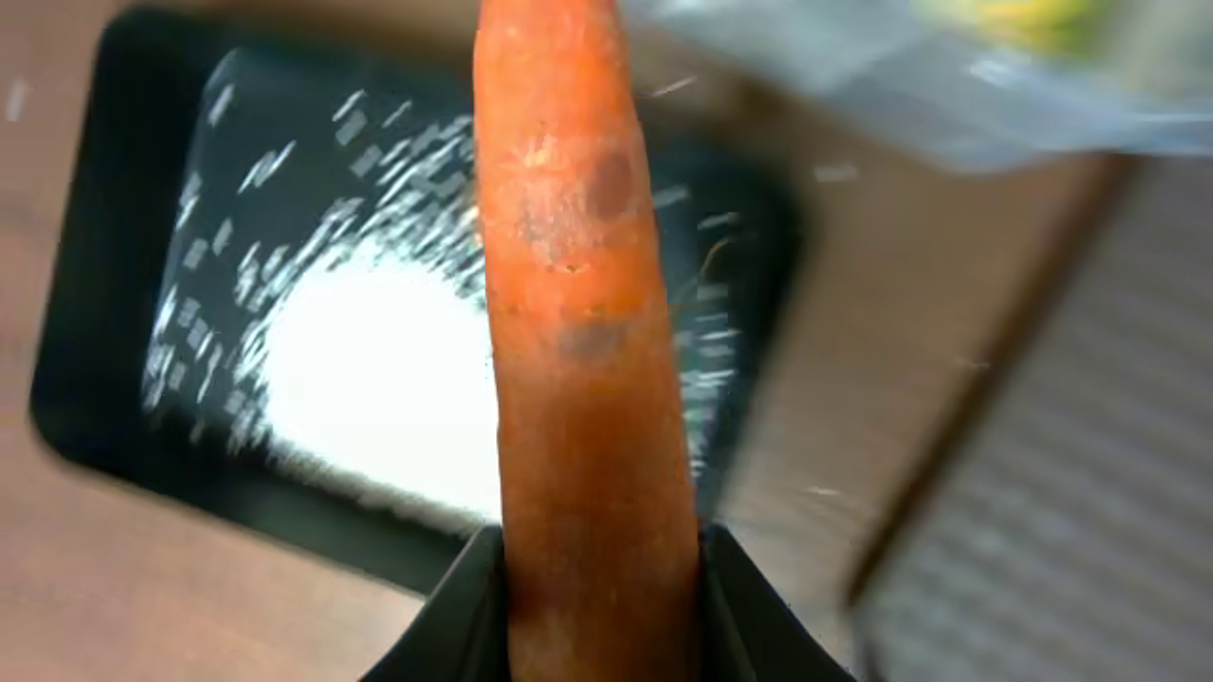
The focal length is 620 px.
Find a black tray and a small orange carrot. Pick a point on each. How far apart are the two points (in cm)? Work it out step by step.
Black tray: at (133, 381), depth ≈ 28.4 cm
Small orange carrot: at (579, 323), depth ≈ 8.2 cm
Offset in the image plane ≈ 21.9 cm
Depth offset = 28.4 − 8.2 = 20.2 cm
Straight-line distance = √(offset in the image plane² + depth offset²) = √(21.9² + 20.2²) = 29.8 cm
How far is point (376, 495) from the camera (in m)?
0.275
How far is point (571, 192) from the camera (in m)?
0.083
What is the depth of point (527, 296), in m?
0.083
